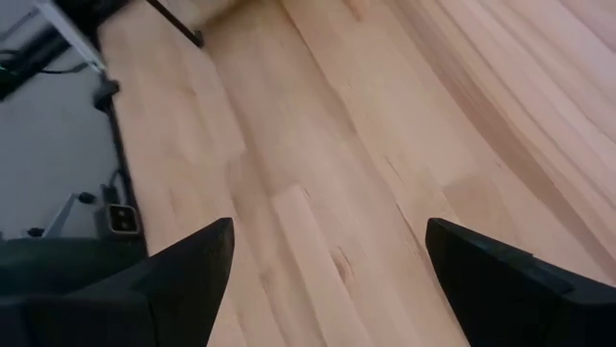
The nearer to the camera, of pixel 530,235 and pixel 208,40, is pixel 530,235.
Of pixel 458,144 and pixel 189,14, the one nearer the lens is pixel 458,144.
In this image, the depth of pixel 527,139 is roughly 318 millimetres.
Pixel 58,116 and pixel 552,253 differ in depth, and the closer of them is pixel 552,253.
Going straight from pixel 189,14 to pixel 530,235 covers 517 millimetres.
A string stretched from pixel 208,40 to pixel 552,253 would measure 528 millimetres.
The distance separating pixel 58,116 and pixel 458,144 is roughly 695 millimetres.
